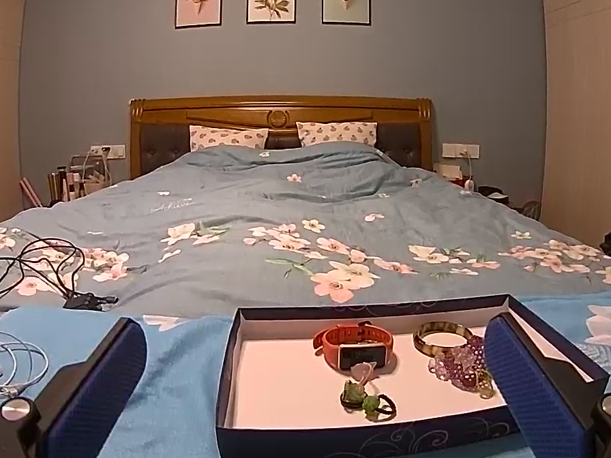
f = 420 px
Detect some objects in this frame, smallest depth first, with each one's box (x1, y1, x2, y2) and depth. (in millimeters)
- green flower hair tie: [340, 380, 397, 422], 284 mm
- red wristwatch: [313, 322, 393, 373], 342 mm
- patterned pillow: [190, 125, 268, 152], 2248 mm
- patterned pillow: [297, 122, 377, 146], 2259 mm

